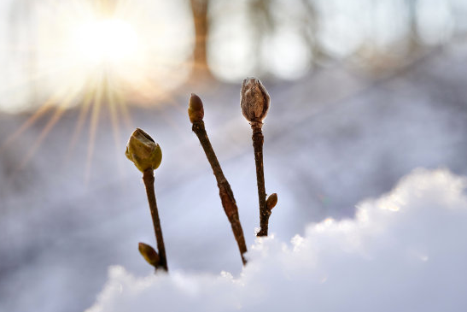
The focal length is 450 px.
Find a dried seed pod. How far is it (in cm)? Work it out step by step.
Position in the image: (253, 100)
Edge pixels: (251, 77), (257, 121)
Size in the image = √((257 - 251)² + (121 - 77)²) = 44 px
Real size ≈ 1.3 cm
Depth = focal length × real size / size in the image = 450 × 1.3 / 44 = 13.3 cm
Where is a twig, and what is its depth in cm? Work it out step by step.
Position in the image: (218, 173)
Edge pixels: (190, 96), (245, 263)
Size in the image = √((245 - 190)² + (263 - 96)²) = 176 px
Real size ≈ 5.0 cm
Depth = focal length × real size / size in the image = 450 × 5.0 / 176 = 12.8 cm
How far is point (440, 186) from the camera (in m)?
0.122
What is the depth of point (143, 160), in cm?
12.4
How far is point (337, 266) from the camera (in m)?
0.113
